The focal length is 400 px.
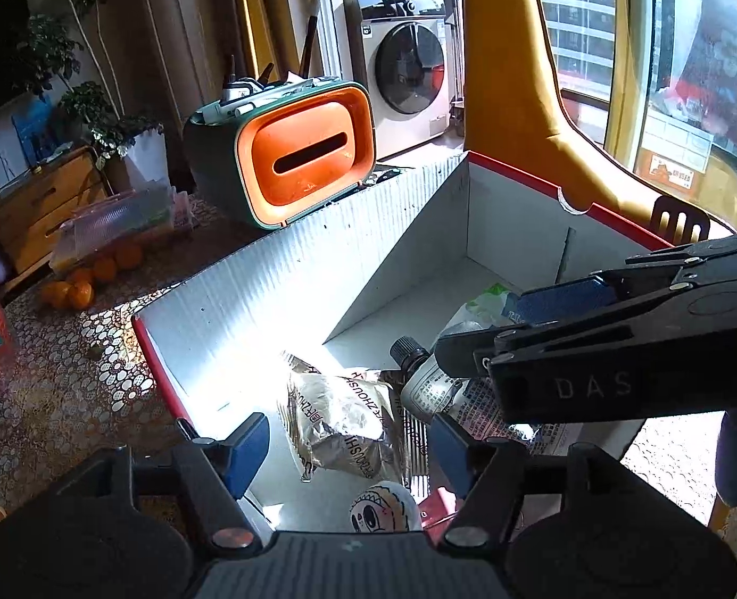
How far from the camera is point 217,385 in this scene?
0.26m

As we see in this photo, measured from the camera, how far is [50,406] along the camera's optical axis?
0.28 metres

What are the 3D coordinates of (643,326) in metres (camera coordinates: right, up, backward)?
(0.068, -0.005, -0.081)

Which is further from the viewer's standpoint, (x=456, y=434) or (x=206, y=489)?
(x=456, y=434)

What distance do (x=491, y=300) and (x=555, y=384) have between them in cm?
17.3

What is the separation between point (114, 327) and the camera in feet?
1.17

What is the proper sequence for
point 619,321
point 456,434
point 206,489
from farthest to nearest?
point 456,434 > point 619,321 > point 206,489

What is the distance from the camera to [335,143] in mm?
433

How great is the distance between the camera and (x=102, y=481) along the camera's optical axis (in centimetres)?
7.0

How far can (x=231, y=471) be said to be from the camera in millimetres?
96

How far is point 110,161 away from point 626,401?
171.2 centimetres

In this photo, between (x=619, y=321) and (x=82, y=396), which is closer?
(x=619, y=321)

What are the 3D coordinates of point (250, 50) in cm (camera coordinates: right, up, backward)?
(-43.1, 95.4, -124.9)

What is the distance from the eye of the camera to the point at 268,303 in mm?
256

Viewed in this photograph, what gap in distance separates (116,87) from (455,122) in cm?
179.0

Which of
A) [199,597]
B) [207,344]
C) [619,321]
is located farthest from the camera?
[207,344]

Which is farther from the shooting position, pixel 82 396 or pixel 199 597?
pixel 82 396

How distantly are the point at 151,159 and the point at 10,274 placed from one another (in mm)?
778

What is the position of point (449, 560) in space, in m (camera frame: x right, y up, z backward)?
(0.013, -0.041, -0.052)

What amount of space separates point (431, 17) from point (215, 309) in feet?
6.83

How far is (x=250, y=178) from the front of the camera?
1.223 feet

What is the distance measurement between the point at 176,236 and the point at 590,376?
1.622 feet

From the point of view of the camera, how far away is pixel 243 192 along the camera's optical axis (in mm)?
371
